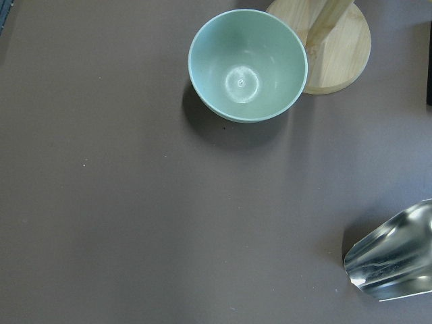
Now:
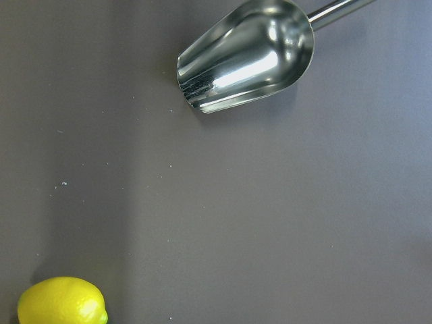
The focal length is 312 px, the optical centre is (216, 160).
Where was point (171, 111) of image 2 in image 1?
[336, 290]
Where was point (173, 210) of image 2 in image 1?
out of view
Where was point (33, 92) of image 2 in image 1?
[211, 268]
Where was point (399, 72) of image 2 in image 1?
out of view
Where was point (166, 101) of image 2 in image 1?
[331, 280]
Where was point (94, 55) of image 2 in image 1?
[268, 235]
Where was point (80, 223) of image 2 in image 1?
out of view
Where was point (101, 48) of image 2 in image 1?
[274, 229]
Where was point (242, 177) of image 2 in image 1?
out of view
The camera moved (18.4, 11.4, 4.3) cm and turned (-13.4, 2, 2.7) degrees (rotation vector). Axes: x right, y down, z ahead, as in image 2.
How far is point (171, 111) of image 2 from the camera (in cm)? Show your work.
In image 1: (336, 290)
Lens distortion: small
Without the rotation = (336, 290) rotated by (13.4, -2, -2.7) degrees = (320, 205)
Shift in x = 320 − 171 = 149 px
Pixels from centre = 320 − 216 = 104 px
Depth = (focal length × move right − pixels from centre × move ahead) / shift = (312 × 18.4 − 104 × 4.3) / 149 = (5740.8 − 447.2) / 149 = 5293.6 / 149 = 35.5 cm
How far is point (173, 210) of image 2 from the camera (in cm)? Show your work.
In image 1: out of view, so can't triangulate
Depth ≈ 36.3 cm
